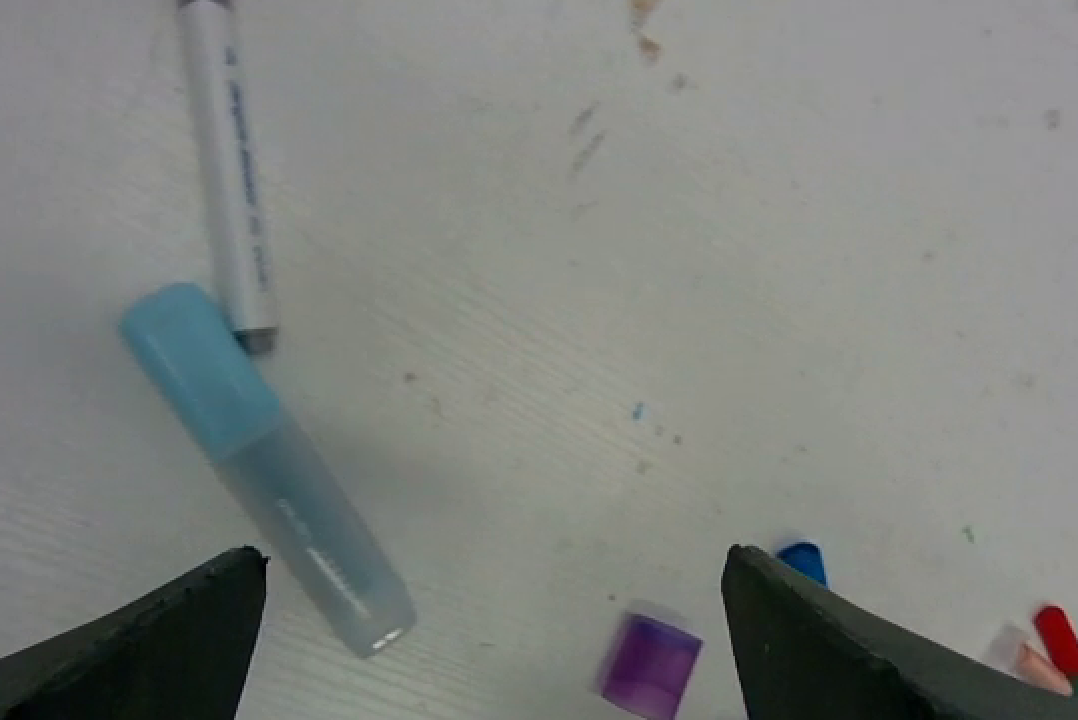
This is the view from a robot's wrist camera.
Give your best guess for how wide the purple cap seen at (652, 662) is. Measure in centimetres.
2.6 cm.
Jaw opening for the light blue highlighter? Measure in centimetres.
2.5 cm.
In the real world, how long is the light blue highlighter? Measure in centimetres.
12.1 cm.
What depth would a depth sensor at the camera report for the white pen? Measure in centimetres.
21.2 cm.
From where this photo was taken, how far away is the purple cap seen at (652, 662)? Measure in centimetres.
26.2 cm.
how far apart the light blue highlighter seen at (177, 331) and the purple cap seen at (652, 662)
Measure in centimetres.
17.7 cm.
